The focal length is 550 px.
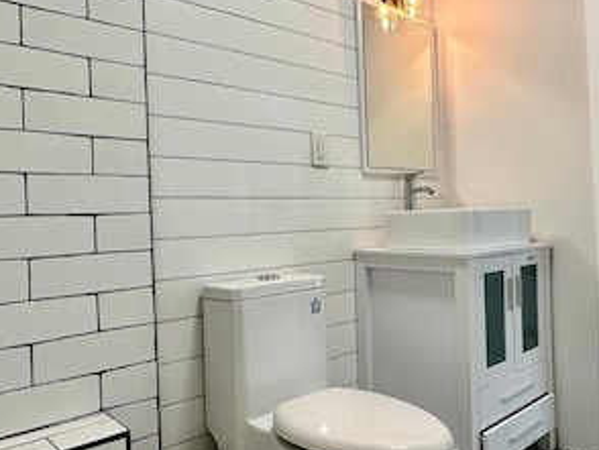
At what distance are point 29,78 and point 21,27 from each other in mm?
126

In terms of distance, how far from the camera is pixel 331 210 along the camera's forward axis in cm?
210

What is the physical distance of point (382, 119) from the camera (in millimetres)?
2271

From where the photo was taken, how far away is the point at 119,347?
5.10ft

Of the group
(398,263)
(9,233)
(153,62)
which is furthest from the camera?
(398,263)

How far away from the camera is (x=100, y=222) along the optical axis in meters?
1.53

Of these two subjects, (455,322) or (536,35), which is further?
(536,35)

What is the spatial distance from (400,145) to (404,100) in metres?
0.20

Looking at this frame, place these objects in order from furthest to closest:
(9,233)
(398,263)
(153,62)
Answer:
1. (398,263)
2. (153,62)
3. (9,233)

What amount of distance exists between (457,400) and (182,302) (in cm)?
97

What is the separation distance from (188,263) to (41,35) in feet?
2.39

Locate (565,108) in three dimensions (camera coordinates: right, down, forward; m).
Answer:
(1.06, -0.46, 2.08)

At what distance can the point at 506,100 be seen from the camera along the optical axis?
2278 millimetres

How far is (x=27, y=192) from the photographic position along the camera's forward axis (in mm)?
1414

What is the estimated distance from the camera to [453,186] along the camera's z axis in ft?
8.21

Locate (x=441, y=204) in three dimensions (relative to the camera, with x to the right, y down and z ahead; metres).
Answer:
(0.67, -0.10, 2.50)

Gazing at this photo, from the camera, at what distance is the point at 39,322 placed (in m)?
1.43

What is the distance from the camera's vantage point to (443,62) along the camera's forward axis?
2509 mm

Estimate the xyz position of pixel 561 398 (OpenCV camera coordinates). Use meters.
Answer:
(1.07, 0.70, 2.15)

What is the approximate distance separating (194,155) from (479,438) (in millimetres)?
1320

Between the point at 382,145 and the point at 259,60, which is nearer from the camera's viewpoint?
the point at 259,60

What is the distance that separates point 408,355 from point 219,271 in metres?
0.78

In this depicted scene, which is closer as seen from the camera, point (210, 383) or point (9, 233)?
point (9, 233)
